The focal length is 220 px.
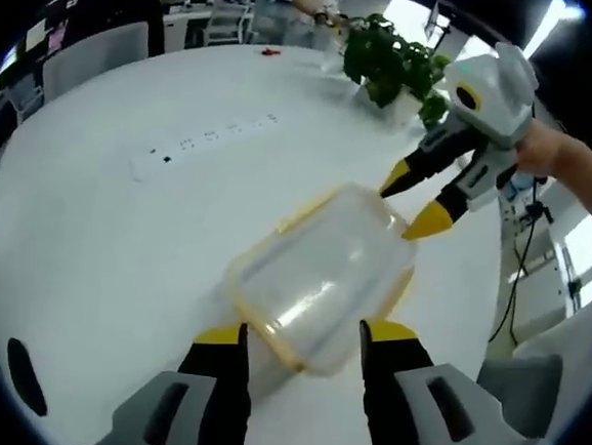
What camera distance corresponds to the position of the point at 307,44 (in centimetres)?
98.4

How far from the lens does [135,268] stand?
177 mm

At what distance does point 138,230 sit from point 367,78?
2.001ft

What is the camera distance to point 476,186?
130mm

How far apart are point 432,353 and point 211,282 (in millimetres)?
292

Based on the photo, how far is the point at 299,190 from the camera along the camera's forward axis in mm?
293

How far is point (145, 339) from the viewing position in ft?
0.477

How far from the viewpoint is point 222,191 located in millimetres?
257

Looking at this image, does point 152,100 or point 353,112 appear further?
point 353,112

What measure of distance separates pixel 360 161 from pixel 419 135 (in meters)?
0.381

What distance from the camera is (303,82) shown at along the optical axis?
52.5cm

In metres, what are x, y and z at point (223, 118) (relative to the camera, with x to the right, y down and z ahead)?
(-0.128, -0.182, 0.337)

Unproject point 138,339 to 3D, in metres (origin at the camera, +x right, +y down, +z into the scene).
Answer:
(-0.150, 0.110, 0.142)

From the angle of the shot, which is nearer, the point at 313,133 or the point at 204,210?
the point at 204,210

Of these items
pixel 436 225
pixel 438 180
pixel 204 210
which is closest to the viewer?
pixel 436 225

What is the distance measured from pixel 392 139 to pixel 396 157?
0.255ft

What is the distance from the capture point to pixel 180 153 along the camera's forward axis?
270 mm
